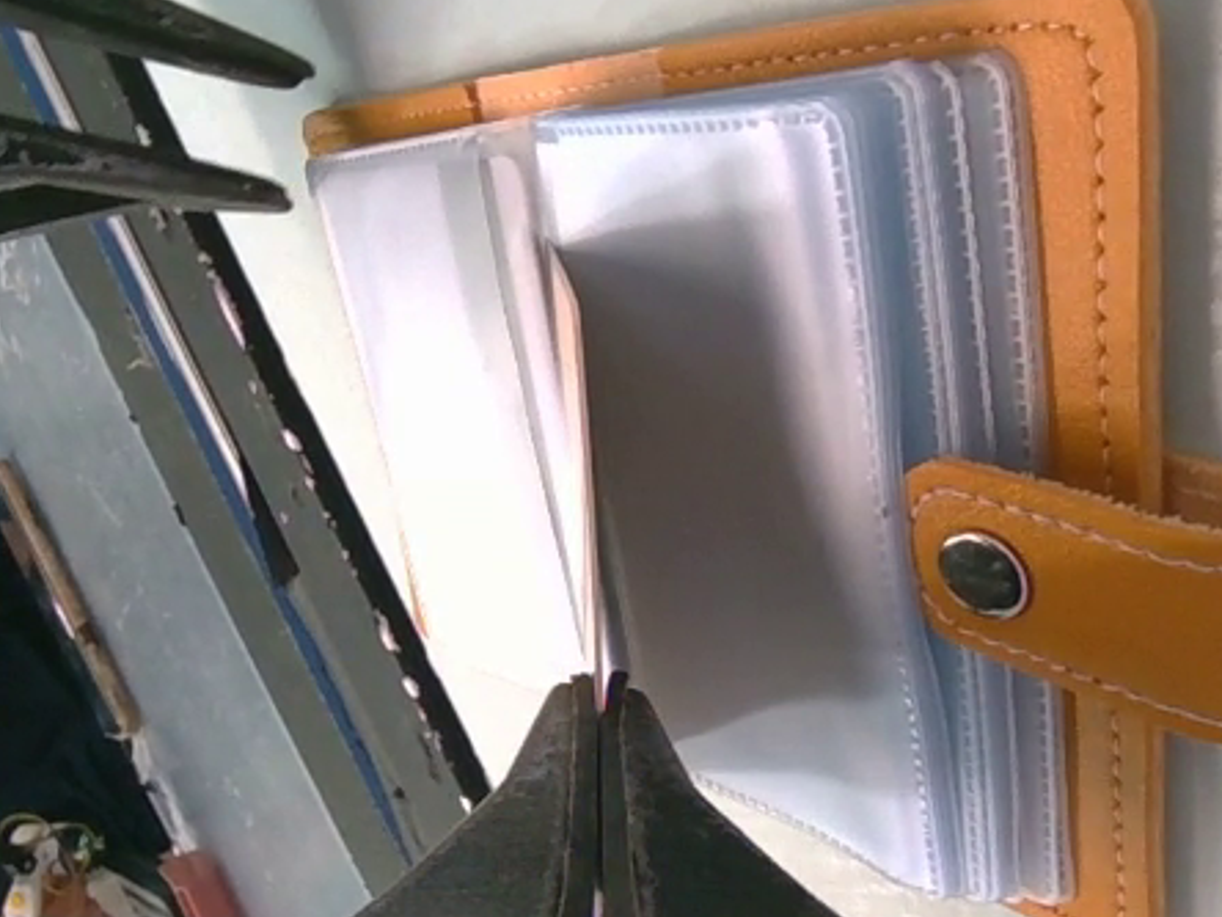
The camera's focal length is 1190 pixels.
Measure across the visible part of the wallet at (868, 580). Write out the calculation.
Physical size ≈ 9.9 cm
Endpoints: (740, 34), (942, 892)
Size in pixels = √((942 − 740)² + (892 − 34)²) = 881 px
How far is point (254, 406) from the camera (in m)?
0.30
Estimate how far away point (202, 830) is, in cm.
63.9
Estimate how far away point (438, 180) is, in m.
0.15
